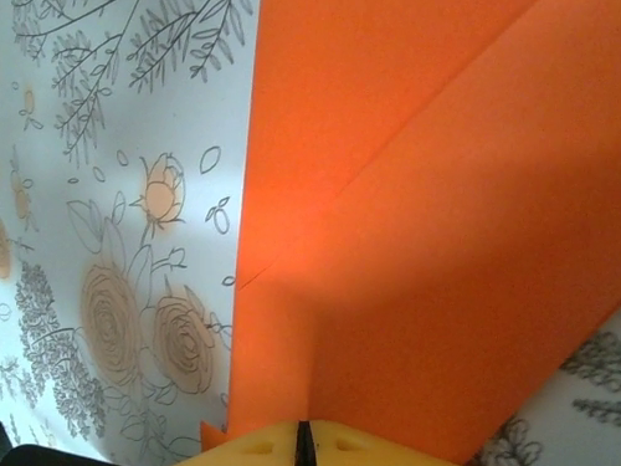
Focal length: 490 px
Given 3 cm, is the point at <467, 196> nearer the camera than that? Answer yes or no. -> No
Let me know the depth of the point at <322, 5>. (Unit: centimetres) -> Roughly 8.4 cm from the viewpoint.
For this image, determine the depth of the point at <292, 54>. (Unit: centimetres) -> 9.0 cm, roughly.
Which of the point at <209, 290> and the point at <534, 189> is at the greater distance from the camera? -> It's the point at <209, 290>.
